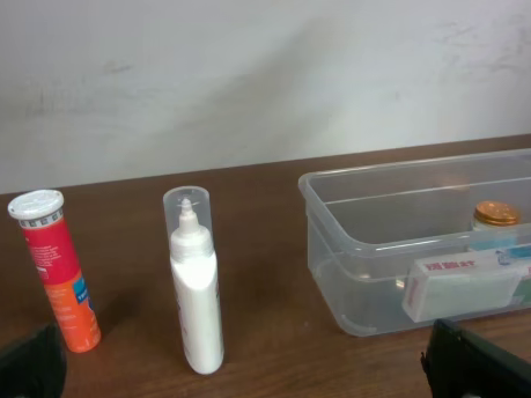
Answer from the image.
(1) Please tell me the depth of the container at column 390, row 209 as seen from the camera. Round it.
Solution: 40 centimetres
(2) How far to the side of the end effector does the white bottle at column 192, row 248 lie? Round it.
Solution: Left: 3 centimetres
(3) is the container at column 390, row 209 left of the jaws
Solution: Nope
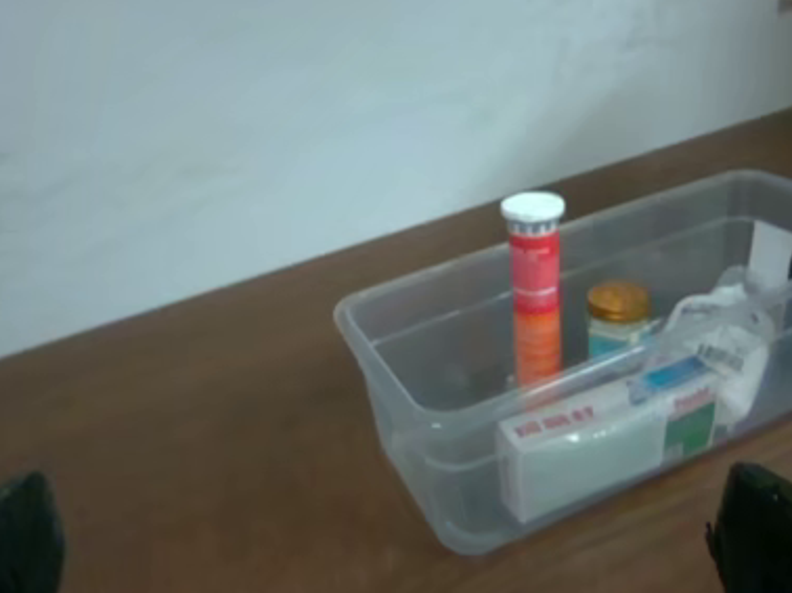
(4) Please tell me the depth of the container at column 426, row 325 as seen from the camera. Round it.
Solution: 42 centimetres
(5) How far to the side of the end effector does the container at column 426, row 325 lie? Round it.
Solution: Right: 2 centimetres
